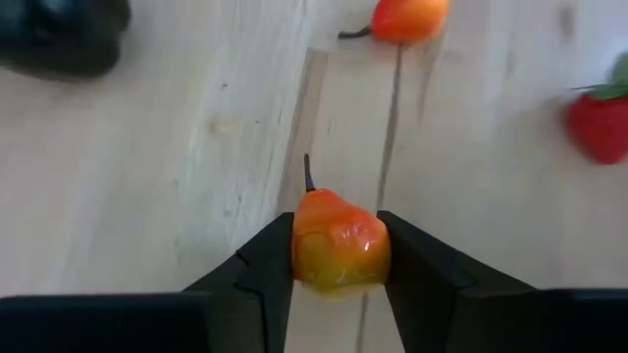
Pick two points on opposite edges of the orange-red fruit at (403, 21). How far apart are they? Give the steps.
Real size ≈ 3.1 cm
Endpoints: (372, 21), (444, 21)
Size in pixels = 444 - 372 = 72 px
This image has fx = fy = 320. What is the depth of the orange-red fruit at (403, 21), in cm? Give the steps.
Distance from the camera = focal length · real size / size in pixels = 320 · 3.1 / 72 = 13.8 cm
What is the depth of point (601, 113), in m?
0.134
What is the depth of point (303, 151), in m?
0.144
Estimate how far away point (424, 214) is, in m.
0.142
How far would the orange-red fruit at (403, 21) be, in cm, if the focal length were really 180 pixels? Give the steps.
Distance from the camera = focal length · real size / size in pixels = 180 · 3.1 / 72 = 7.8 cm
